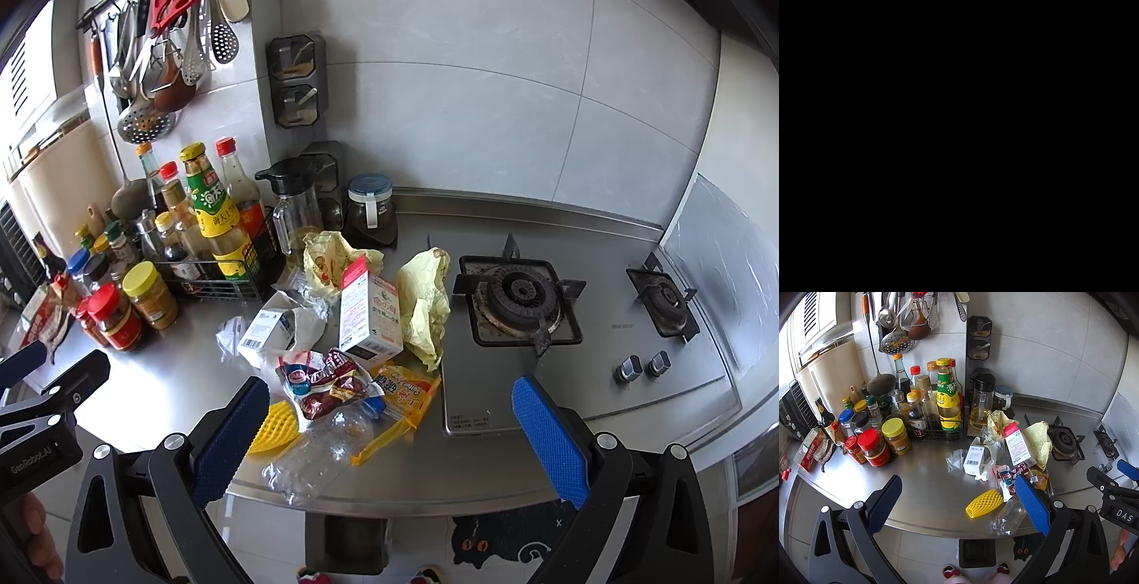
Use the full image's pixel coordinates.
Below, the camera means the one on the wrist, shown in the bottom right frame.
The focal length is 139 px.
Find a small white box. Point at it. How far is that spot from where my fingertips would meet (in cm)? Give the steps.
Where the fingertips would meet: pixel (958, 472), depth ≈ 13.1 cm
Small white box: pixel (974, 458), depth ≈ 37.0 cm
Forward = object depth − fingertip depth = 37.0 − 13.1 = 23.9 cm
Right of the fingertips ≈ 4.1 cm
Down from the fingertips ≈ 2.4 cm
Distance = √(forward² + right² + down²) = √(23.9² + 4.1² + 2.4²) = 24.4 cm
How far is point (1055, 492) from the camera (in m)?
0.318
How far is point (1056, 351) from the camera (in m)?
0.425
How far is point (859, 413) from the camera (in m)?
0.365
